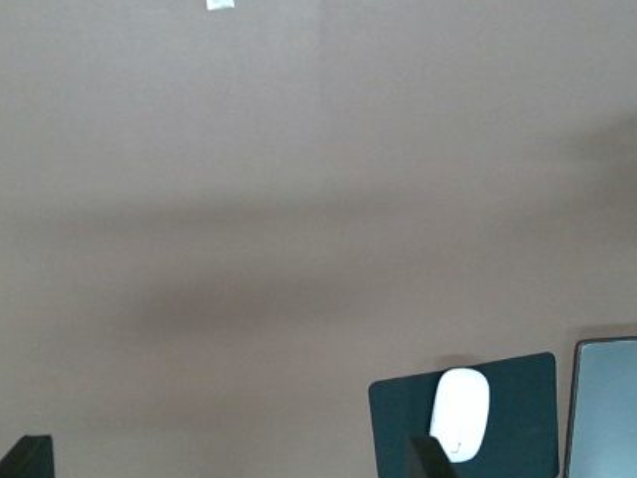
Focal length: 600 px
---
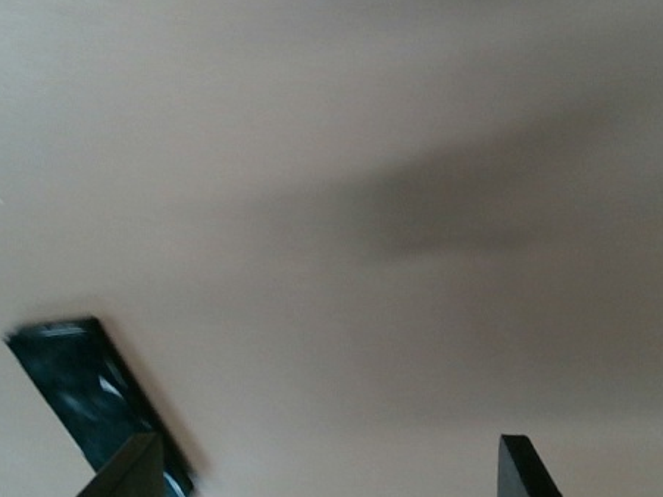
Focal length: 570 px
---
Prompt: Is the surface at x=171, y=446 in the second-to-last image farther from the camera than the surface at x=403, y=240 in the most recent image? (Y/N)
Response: Y.

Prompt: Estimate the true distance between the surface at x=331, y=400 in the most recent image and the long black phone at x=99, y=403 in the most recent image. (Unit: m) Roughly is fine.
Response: 0.16 metres.

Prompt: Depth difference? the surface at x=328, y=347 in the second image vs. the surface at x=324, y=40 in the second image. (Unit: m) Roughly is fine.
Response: 0.09 metres.

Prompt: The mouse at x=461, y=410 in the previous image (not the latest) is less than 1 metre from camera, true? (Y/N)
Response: Y.

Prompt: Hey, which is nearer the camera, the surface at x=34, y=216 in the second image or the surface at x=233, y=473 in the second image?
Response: The surface at x=34, y=216 in the second image.

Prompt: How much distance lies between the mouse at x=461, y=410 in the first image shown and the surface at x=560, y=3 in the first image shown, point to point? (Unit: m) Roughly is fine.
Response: 0.42 metres.

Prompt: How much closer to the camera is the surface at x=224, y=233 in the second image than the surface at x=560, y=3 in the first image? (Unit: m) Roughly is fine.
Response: 0.28 metres.

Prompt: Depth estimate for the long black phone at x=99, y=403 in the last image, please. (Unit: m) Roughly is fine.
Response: 0.39 metres.

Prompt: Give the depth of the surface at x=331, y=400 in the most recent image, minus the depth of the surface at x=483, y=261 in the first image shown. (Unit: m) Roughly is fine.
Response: -0.29 metres.

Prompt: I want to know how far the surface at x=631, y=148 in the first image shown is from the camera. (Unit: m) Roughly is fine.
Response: 0.62 metres.

